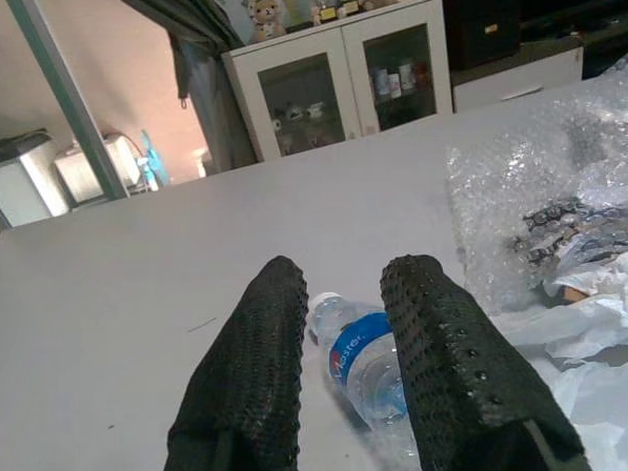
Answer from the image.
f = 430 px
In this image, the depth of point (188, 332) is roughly 0.326 m.
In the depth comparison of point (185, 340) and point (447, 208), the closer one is point (185, 340).
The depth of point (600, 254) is 0.236 m.
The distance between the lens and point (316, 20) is 1.303 m.
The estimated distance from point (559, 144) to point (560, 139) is 0.008 m.
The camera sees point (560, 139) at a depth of 0.360 m.
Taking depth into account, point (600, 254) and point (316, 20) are 1.265 m apart.
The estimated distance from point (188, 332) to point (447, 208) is 0.245 m.
